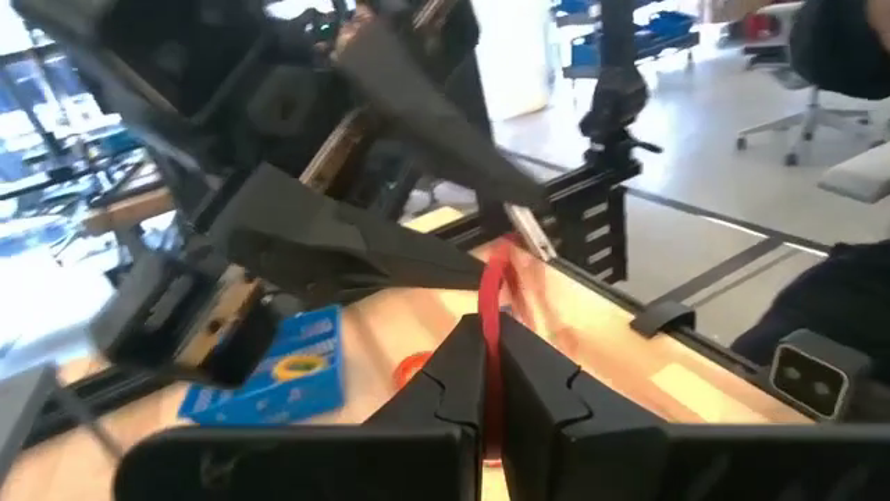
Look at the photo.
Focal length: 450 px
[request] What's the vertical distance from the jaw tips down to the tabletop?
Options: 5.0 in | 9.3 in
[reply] 9.3 in
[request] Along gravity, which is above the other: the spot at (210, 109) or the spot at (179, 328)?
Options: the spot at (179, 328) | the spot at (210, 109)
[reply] the spot at (210, 109)
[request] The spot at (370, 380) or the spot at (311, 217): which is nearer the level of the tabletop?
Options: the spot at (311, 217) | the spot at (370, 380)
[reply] the spot at (370, 380)
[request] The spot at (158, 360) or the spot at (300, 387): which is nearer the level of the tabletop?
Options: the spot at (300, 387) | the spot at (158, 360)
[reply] the spot at (300, 387)
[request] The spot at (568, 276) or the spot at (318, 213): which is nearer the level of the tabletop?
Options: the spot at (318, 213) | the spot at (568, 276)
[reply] the spot at (568, 276)
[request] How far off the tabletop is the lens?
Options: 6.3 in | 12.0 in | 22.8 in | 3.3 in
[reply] 12.0 in
